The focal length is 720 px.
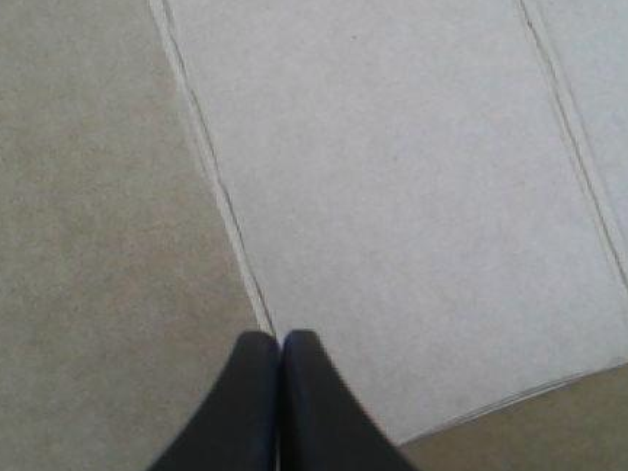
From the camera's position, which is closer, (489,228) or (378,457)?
(378,457)

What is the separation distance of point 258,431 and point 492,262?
13.6 centimetres

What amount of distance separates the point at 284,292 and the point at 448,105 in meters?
0.07

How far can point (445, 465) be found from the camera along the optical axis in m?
0.20

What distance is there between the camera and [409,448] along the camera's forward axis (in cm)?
20.9

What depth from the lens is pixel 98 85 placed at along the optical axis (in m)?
0.21

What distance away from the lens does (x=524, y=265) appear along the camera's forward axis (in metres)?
0.21

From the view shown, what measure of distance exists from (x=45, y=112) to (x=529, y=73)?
0.467ft

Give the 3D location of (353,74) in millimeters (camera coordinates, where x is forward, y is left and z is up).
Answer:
(208, -12, 47)

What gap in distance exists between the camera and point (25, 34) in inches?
8.22

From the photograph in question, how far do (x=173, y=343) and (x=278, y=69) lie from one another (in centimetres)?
8.7

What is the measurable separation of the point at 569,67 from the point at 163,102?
0.385 feet

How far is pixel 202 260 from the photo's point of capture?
0.692 ft

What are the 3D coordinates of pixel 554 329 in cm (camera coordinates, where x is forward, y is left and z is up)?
(21.1, -6.8, -2.6)

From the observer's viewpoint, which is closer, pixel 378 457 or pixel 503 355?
pixel 378 457

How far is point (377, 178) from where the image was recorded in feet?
0.69

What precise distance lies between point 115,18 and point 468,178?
114 mm

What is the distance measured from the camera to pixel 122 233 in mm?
211

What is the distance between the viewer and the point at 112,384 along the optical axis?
0.21m

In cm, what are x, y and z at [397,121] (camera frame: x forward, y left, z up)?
(20.9, -2.4, 3.3)
